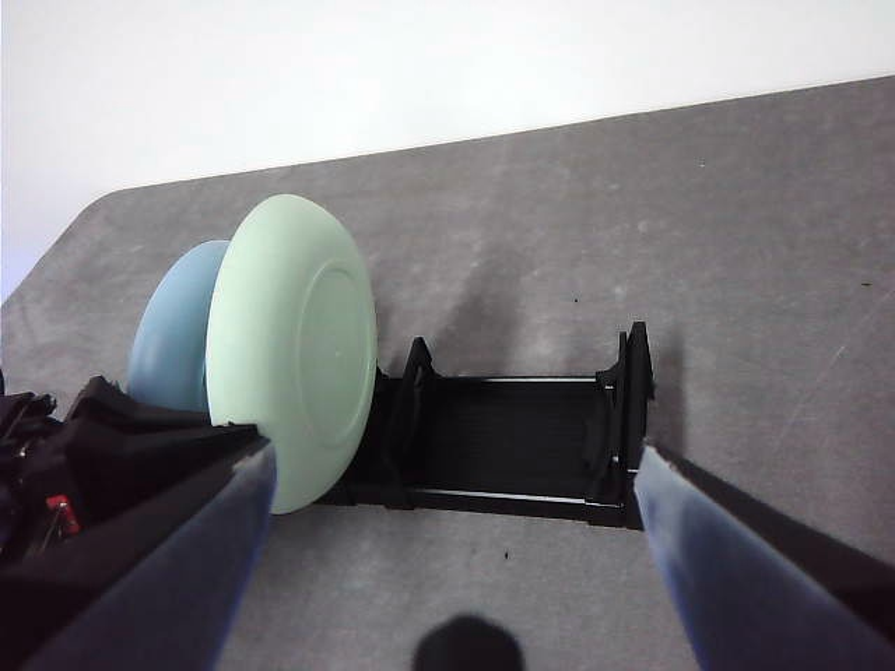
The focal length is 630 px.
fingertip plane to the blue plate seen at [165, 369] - 10.0 in
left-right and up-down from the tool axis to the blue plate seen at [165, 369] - 7.3 in left; 3.8 in down
